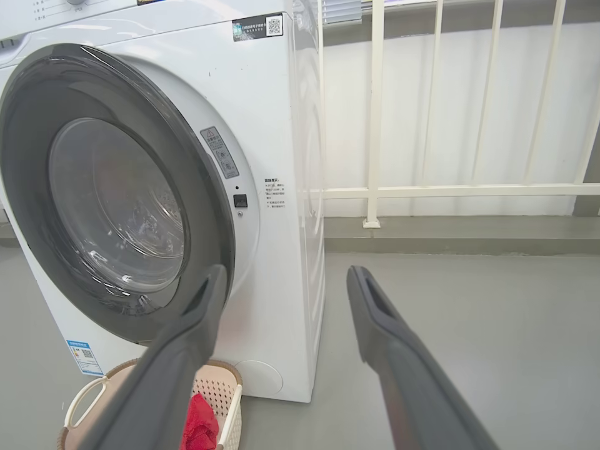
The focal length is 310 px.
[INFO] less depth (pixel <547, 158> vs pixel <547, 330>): pixel <547, 330>
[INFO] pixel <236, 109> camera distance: 0.427 m
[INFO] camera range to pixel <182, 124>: 0.354 m
